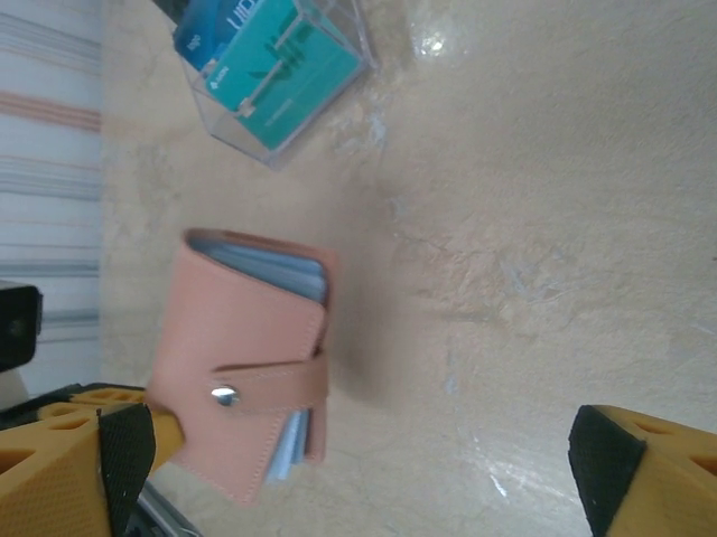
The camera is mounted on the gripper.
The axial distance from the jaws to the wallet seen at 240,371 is 0.07 meters.
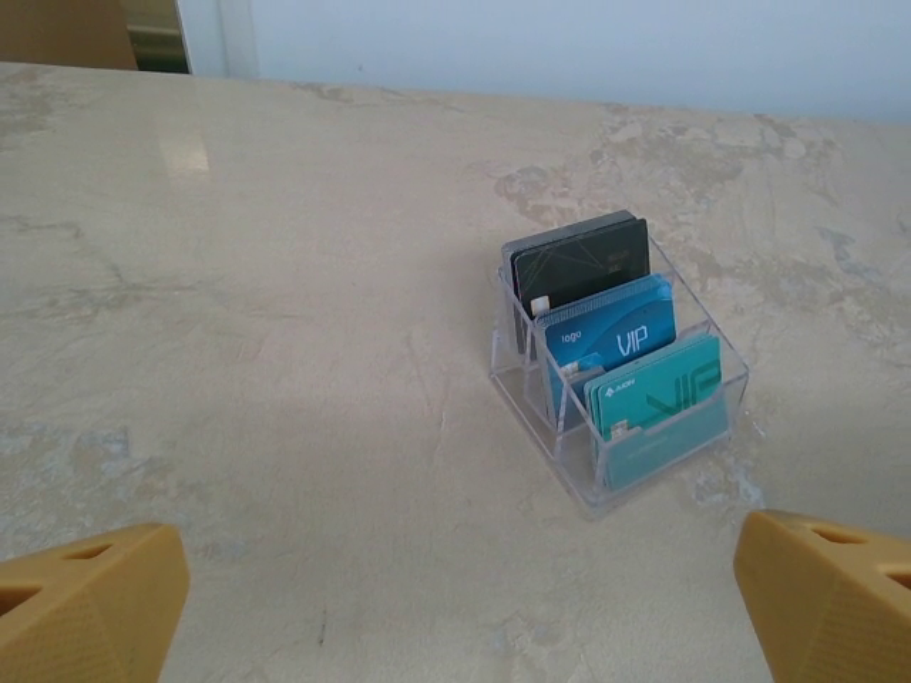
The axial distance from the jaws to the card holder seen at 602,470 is 0.13 meters.
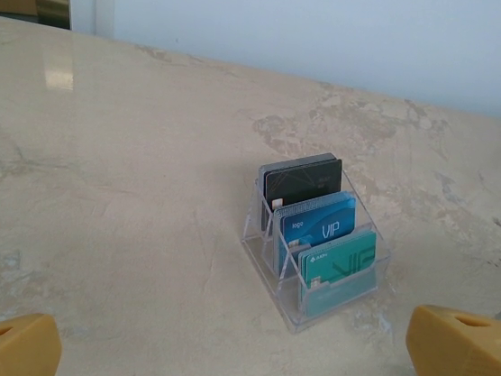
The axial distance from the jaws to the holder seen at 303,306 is 0.14 meters.
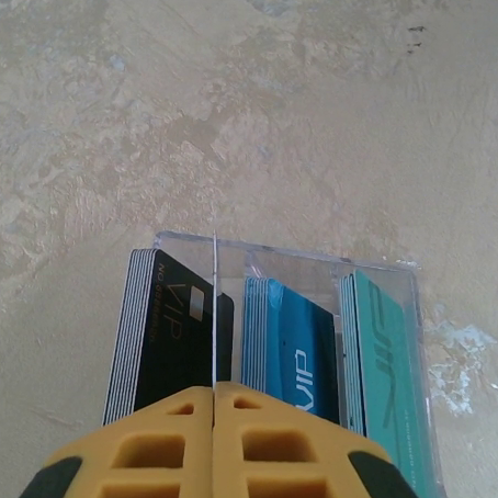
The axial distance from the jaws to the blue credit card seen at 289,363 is 0.04 meters.
